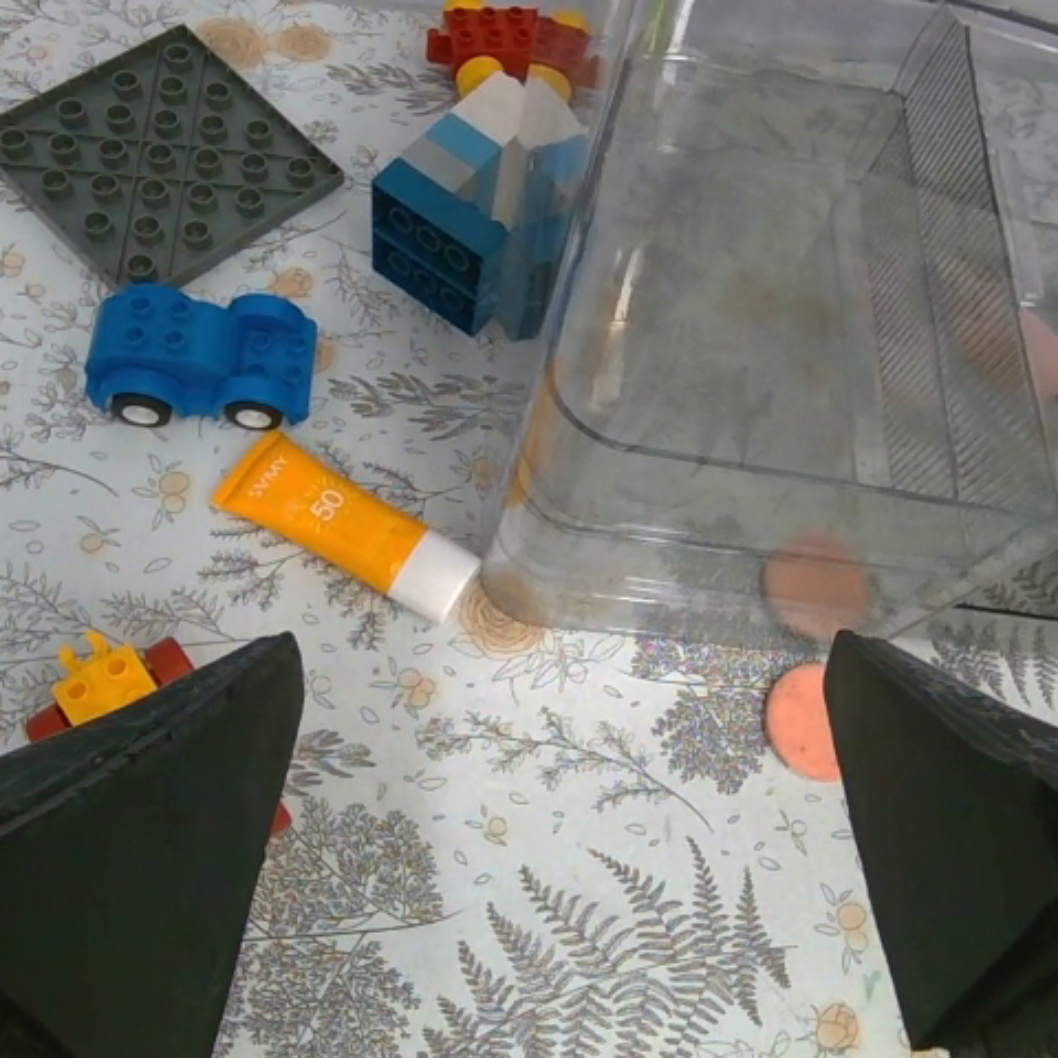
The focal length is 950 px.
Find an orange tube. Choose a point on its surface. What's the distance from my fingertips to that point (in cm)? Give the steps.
Where the fingertips would meet: pixel (559, 659), depth: about 14.9 cm
Orange tube: pixel (278, 490), depth: about 40.8 cm
Forward = object depth - fingertip depth = 40.8 - 14.9 = 25.9 cm
Right of the fingertips: about -12.4 cm
Down from the fingertips: about -4.0 cm
Straight-line distance = sqrt(forward^2 + right^2 + down^2) = sqrt(25.9^2 + (-12.4)^2 + (-4.0)^2) = 29.0 cm
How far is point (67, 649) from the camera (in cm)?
36.4
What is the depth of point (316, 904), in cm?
36.6
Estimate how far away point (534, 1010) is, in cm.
36.7
